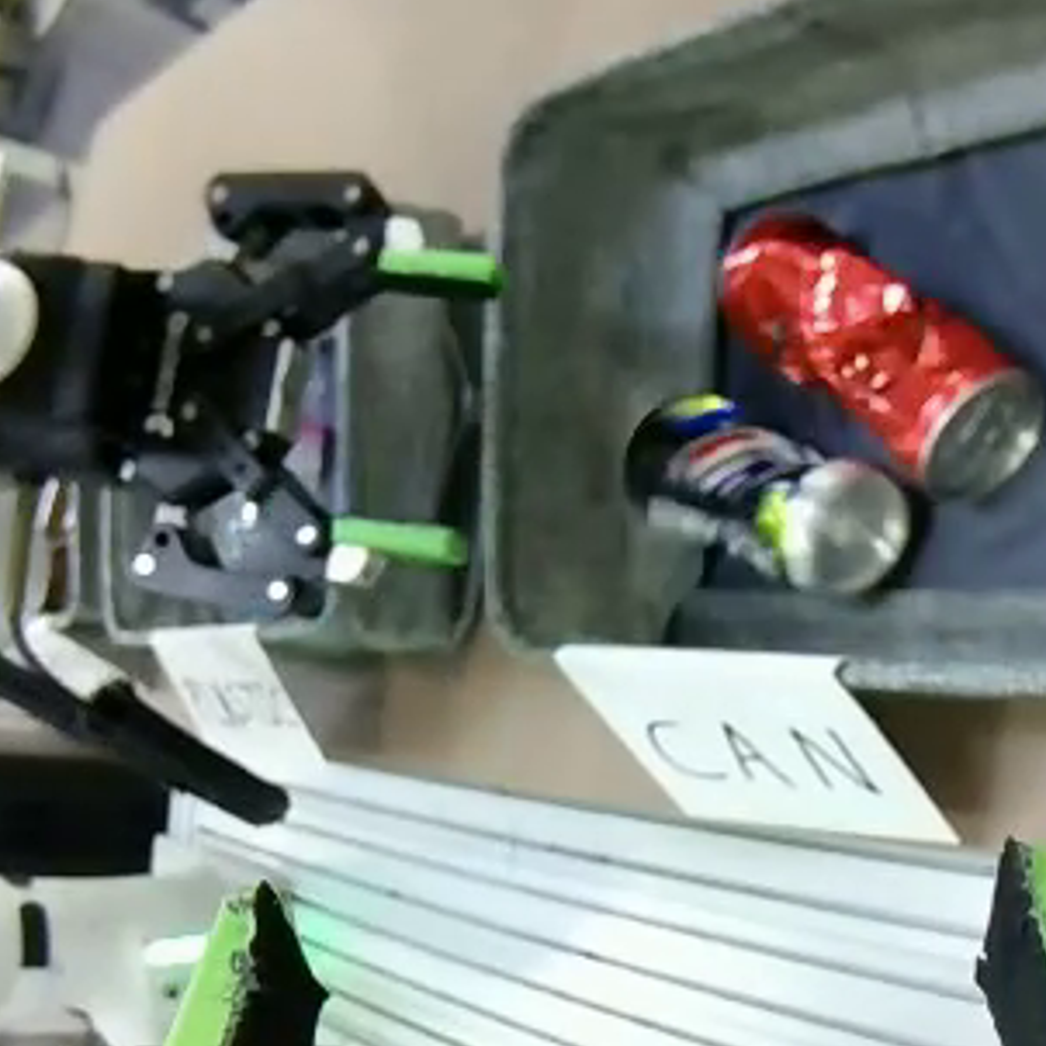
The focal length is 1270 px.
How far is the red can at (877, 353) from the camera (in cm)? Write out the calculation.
True size ≈ 4.4 cm
Edge pixels: (843, 399), (921, 298)
Size in the image = √((921 - 843)² + (399 - 298)²) = 128 px
Distance from the camera = focal length · true size / size in the image = 1270 · 4.4 / 128 = 43.7 cm
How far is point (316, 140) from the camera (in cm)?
82.5
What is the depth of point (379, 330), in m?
0.582
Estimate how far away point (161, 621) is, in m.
0.783
